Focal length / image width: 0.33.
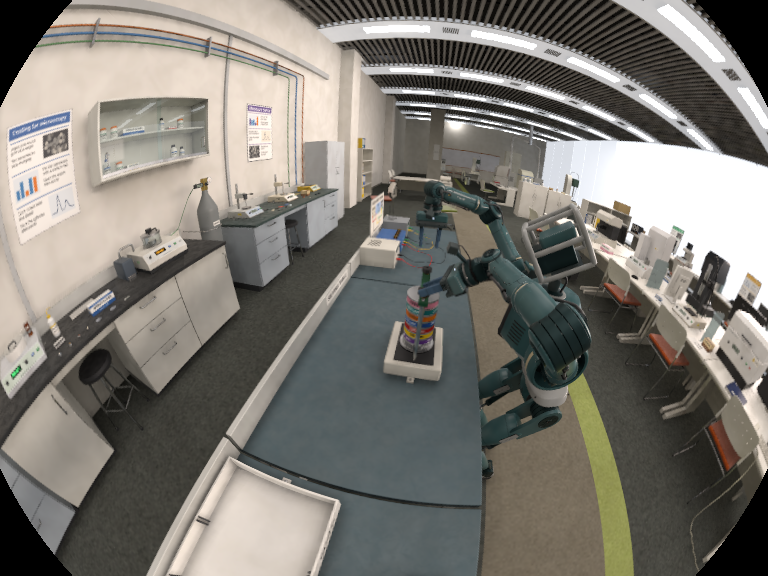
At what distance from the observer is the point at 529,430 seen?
766 mm

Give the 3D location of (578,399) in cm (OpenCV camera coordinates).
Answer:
(157.1, 90.0, 150.6)

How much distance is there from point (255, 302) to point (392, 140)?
10.724m

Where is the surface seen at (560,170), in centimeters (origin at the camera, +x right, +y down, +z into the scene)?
(1150.8, -766.1, 1266.3)

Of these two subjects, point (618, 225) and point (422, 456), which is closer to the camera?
point (422, 456)

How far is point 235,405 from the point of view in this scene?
56.40 inches

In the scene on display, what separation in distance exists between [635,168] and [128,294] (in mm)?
13594

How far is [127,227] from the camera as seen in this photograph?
1.364m

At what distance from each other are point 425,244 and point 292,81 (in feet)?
12.462

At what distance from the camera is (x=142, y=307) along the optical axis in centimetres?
112.6

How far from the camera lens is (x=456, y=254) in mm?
603

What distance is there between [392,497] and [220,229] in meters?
2.605

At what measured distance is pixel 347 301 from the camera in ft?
4.177

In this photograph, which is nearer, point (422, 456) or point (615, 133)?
point (422, 456)

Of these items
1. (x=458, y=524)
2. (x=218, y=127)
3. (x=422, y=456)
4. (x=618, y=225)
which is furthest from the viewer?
(x=618, y=225)

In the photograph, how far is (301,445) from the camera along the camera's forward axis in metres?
0.610

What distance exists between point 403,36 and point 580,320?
6.224 m

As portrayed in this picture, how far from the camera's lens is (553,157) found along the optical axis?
1347.6cm

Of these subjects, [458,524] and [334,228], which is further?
[334,228]

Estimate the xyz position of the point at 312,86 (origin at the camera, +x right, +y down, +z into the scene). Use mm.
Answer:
(-1386, -3906, 3743)

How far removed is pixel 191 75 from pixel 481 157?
61.864 feet

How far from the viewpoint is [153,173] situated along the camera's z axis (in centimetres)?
149.9

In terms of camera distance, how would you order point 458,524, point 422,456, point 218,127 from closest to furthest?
1. point 458,524
2. point 422,456
3. point 218,127
